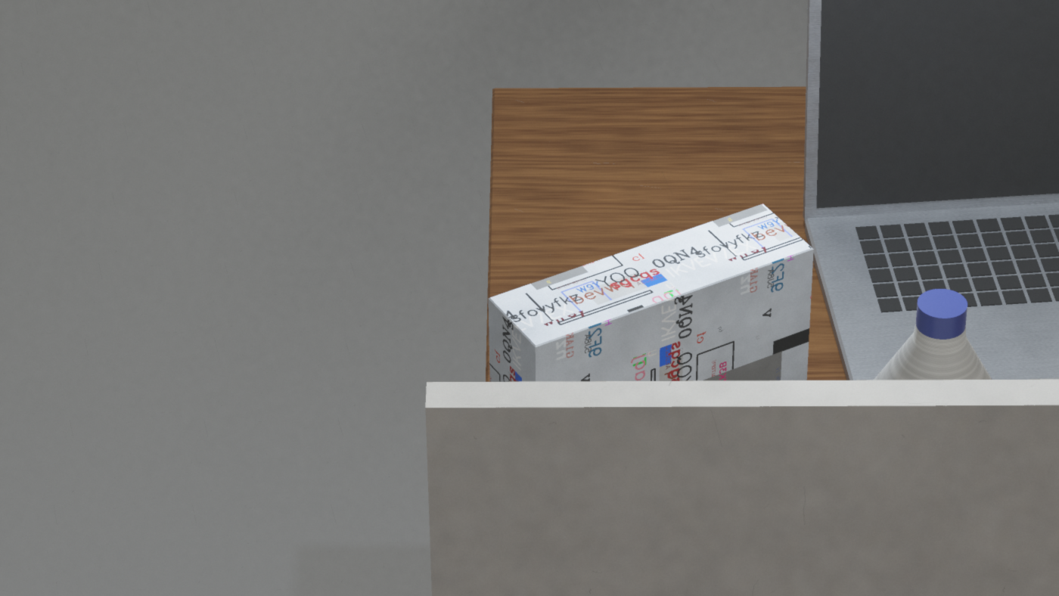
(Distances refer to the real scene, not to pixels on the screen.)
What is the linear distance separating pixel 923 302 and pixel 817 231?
0.582m

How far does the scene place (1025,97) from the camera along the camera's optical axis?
2.560 meters

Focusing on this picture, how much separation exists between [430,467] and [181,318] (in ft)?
7.727

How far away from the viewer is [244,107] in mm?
4303

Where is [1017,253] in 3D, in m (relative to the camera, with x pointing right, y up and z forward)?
(0.374, 0.034, 2.552)

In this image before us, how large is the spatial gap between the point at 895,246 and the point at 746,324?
517 mm

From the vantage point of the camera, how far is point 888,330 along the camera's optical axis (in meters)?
2.475

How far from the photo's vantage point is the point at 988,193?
2598 mm

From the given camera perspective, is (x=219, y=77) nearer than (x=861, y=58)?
No

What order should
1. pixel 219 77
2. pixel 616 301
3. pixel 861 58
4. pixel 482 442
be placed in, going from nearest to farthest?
pixel 482 442 < pixel 616 301 < pixel 861 58 < pixel 219 77

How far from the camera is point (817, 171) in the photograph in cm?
257.5

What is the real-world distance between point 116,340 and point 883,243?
153.6 cm

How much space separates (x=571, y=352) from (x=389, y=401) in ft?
5.942

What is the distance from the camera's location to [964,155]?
2580 mm

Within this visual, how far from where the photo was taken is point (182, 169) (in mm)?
4187

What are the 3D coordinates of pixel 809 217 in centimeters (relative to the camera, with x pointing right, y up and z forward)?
(21.8, 6.3, 259.4)

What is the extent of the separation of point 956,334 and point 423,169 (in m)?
2.228

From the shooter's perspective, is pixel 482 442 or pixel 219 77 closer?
pixel 482 442

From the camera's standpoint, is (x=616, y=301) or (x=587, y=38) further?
(x=587, y=38)

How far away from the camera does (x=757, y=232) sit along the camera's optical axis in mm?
2076

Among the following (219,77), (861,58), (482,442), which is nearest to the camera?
(482,442)

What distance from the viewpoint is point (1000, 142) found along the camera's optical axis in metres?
2.577

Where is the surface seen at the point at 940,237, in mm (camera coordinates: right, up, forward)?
(317, 47, 2570)
